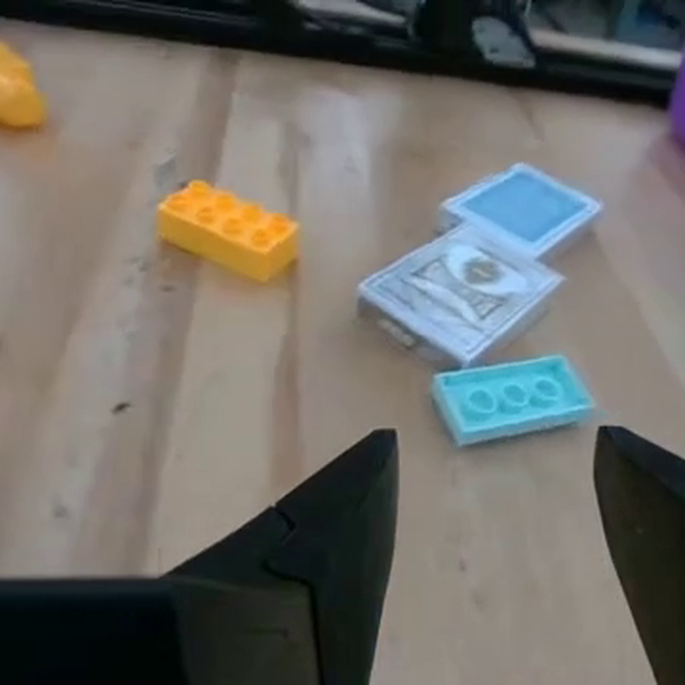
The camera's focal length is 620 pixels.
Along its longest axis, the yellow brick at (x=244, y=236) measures 2.7 inches.
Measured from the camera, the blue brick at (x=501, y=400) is 10.2 inches away.
